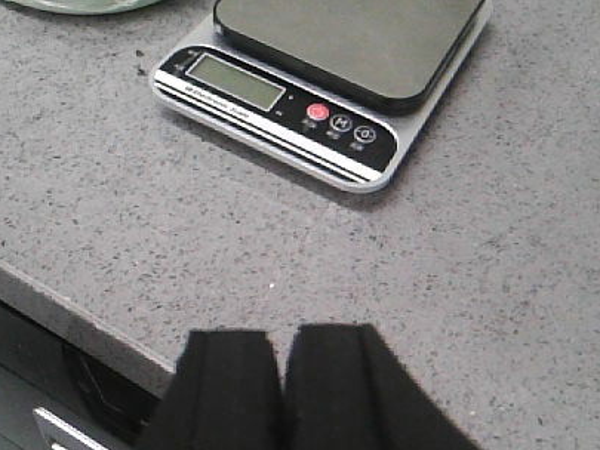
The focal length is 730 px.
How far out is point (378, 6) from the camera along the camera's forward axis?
43.9cm

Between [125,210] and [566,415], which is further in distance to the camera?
[125,210]

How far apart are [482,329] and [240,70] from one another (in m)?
0.191

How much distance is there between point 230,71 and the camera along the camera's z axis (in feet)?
1.344

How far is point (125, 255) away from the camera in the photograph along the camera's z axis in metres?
0.354

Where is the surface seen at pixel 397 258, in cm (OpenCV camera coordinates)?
(4.9, 1.7, 37.5)

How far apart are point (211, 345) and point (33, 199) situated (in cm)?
29.1

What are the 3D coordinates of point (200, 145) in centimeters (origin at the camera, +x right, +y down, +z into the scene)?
(-5.5, -4.4, 40.2)

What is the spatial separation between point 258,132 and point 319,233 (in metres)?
0.063

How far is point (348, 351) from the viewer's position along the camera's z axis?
0.105 m

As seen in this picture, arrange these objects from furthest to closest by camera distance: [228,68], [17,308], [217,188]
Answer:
[228,68] → [217,188] → [17,308]

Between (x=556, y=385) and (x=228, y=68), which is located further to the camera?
(x=228, y=68)

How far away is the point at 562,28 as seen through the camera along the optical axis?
1.675ft

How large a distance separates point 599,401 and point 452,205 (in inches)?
4.68

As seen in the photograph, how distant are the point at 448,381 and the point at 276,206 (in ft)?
0.398

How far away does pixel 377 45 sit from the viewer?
41.9cm

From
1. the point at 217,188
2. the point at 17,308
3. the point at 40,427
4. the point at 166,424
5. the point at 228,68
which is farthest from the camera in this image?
the point at 40,427

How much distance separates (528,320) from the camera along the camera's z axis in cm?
36.3

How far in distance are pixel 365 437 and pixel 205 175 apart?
31.3 centimetres

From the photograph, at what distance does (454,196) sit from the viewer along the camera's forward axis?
0.404 m

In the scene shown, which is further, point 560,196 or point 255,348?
point 560,196

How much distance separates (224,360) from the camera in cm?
10.0

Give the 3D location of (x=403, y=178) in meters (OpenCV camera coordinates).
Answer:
(0.057, -0.026, 0.407)
